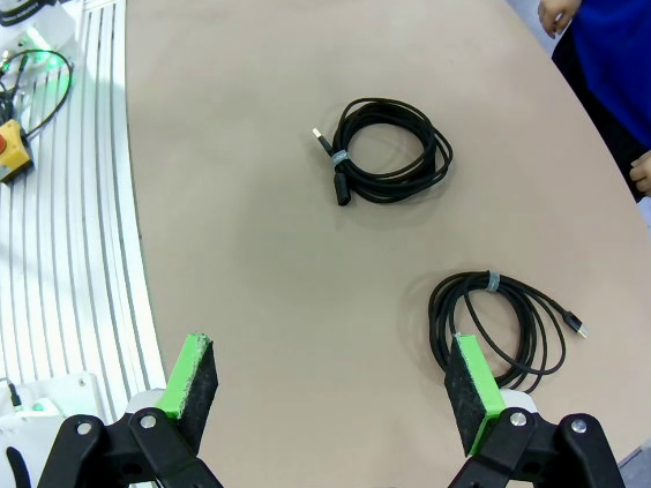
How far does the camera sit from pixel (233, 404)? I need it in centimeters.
35.9
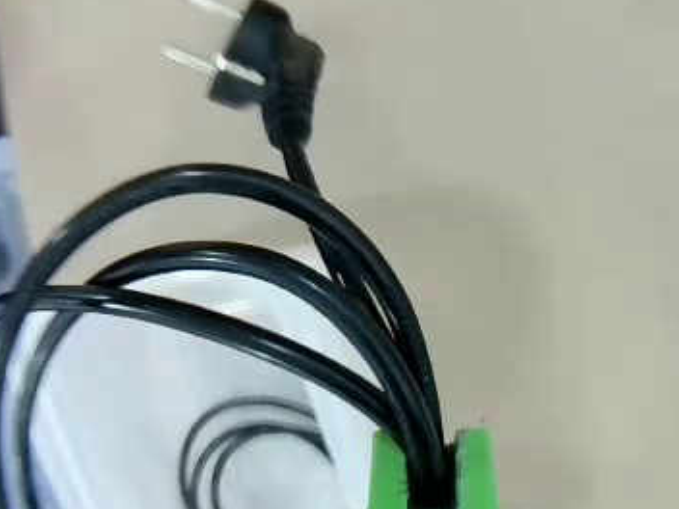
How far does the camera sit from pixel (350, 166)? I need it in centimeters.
40.6
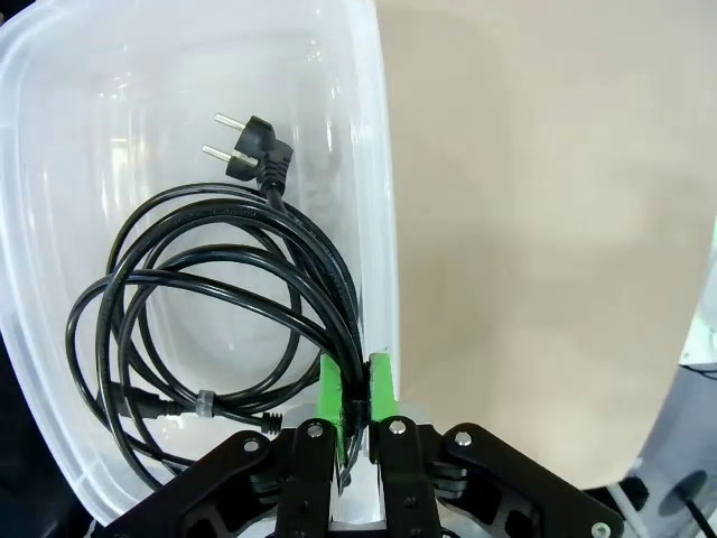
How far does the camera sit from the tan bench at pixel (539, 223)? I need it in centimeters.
25.9
